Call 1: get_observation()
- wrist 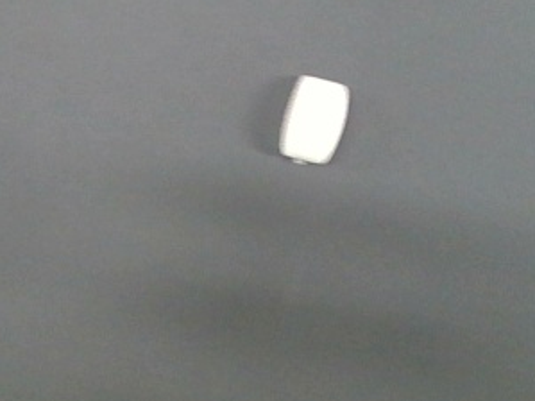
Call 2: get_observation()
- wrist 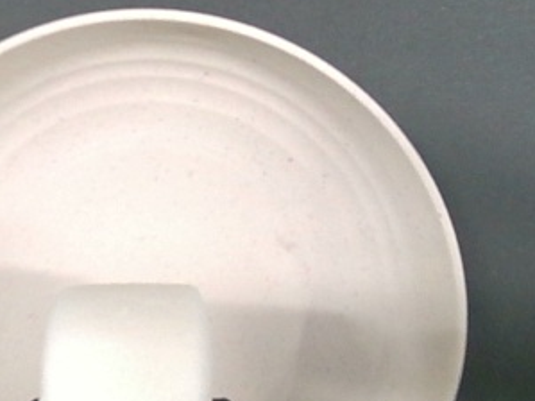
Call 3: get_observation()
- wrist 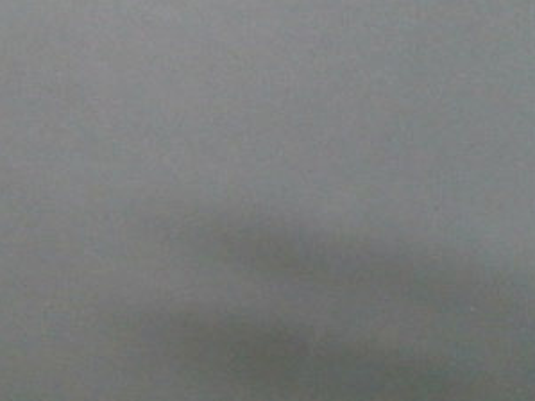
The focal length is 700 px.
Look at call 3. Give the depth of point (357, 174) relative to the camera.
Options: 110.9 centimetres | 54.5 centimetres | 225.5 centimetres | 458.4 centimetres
54.5 centimetres
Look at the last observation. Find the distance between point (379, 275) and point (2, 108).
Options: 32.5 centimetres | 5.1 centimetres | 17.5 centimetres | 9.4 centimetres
32.5 centimetres
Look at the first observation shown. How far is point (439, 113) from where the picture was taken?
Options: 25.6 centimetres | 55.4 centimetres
55.4 centimetres
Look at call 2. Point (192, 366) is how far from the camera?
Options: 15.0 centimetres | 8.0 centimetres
15.0 centimetres
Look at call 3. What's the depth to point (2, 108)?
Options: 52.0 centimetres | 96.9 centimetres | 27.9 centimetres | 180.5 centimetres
52.0 centimetres
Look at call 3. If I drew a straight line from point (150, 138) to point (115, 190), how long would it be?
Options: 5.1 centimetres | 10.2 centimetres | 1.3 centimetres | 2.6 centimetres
5.1 centimetres
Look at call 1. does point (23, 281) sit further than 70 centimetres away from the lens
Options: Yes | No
No
